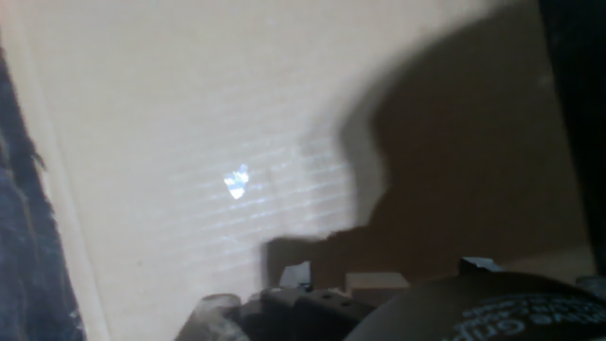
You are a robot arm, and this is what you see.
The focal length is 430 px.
Estimate how far from the lens the surface at 193,165 is. [centimetres]
24.1 cm
From where this photo was taken, how far away is the surface at 308,126? [centimetres]
24.1 cm
What's the camera's distance to the surface at 83,54? [centimetres]
23.9 cm
The surface at 207,50 is how far from the camera? [centimetres]
23.9 cm
please estimate depth for the surface at 129,65
[centimetres]
23.9 cm
how far is the surface at 193,165 from the surface at 245,194 in real life
[centimetres]
3.4 cm
Report the depth value at the surface at 245,194. [centimetres]
24.2 cm
Tell me the distance from the camera to the surface at 528,261. [centimetres]
24.4 cm
